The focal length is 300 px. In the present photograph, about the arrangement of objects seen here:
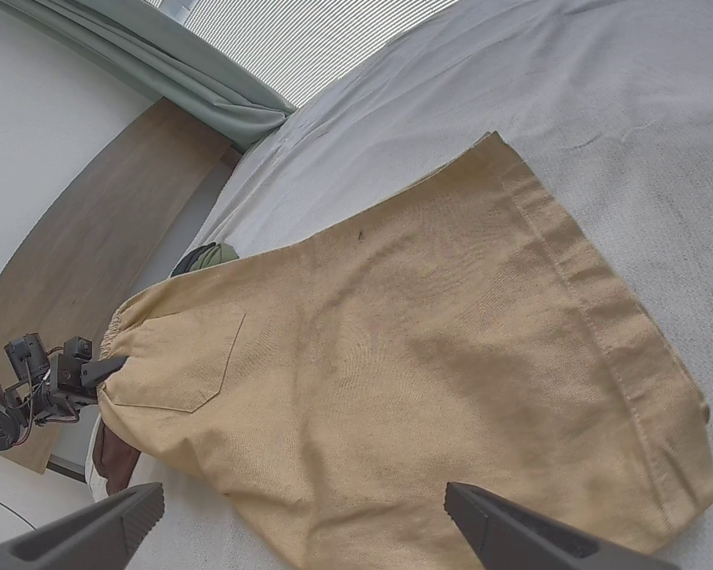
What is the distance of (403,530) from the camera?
11.2 cm

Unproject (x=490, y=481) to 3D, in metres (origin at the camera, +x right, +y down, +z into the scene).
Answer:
(0.059, 0.079, 0.109)

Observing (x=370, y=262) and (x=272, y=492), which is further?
(x=370, y=262)

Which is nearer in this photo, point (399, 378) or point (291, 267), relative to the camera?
point (399, 378)

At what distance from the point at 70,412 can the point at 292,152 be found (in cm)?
63.5

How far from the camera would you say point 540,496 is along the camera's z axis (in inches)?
3.68

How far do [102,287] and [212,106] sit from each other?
2.750ft

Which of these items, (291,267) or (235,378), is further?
(291,267)

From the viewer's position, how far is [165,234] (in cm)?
97.4

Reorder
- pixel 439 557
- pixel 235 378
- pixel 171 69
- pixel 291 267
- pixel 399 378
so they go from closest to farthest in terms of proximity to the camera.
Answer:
pixel 439 557
pixel 399 378
pixel 235 378
pixel 291 267
pixel 171 69

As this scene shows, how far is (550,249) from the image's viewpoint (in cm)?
15.6

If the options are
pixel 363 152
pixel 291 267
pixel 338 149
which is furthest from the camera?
pixel 338 149

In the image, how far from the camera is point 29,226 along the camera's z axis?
0.636m

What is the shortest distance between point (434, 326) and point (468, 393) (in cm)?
4.4

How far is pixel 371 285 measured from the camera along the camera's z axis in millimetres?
224

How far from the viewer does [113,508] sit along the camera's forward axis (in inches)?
1.96

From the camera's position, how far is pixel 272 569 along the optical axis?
0.427ft

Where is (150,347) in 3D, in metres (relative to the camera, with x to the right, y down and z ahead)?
(-0.218, 0.061, 0.273)

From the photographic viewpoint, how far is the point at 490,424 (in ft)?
0.409

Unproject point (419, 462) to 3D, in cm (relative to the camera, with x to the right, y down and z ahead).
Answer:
(3.2, 8.1, 12.8)

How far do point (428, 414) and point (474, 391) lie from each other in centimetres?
2.5

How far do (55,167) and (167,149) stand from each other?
441 mm

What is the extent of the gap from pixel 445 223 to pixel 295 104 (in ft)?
4.157
